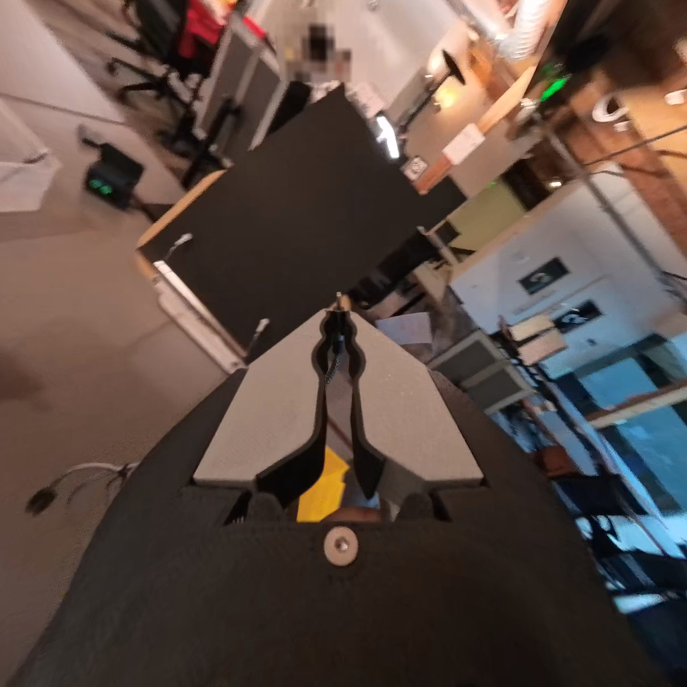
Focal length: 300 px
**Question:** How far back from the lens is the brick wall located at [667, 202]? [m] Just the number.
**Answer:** 4.6

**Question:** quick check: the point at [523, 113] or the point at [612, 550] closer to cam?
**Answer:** point at [612, 550]

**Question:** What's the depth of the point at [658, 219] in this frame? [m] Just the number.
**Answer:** 4.8

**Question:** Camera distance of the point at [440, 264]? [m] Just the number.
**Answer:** 4.2

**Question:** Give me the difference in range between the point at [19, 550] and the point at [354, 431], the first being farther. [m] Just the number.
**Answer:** 0.2

